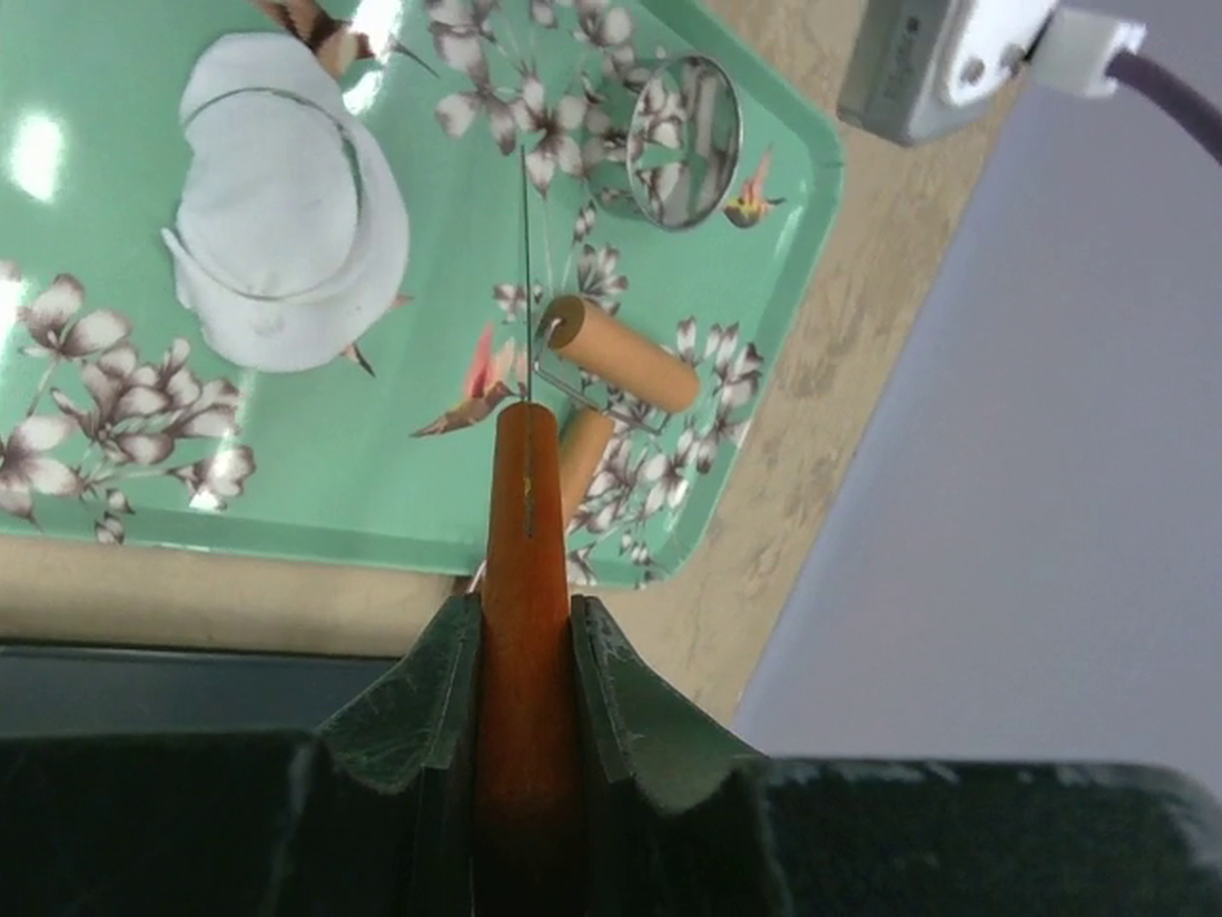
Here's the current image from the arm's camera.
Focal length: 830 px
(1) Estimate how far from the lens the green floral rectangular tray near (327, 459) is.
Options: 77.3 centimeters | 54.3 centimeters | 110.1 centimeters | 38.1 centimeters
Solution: 38.1 centimeters
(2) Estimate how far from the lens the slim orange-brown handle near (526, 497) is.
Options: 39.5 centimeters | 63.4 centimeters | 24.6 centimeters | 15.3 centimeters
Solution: 15.3 centimeters
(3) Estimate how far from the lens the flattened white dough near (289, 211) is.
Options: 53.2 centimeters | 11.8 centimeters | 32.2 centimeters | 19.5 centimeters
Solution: 32.2 centimeters
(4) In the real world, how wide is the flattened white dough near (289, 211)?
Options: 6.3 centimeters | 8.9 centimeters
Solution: 8.9 centimeters
